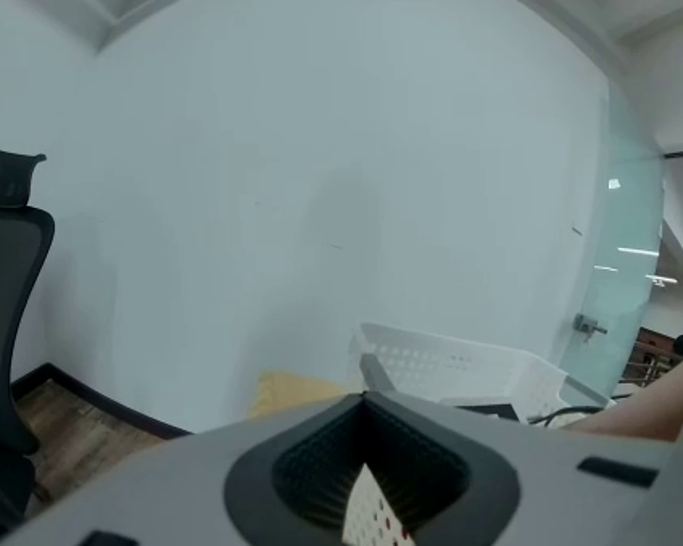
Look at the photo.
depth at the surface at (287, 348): 82.0 centimetres
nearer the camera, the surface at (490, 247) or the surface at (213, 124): the surface at (213, 124)
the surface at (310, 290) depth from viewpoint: 79.3 centimetres
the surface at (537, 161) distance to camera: 77.4 centimetres
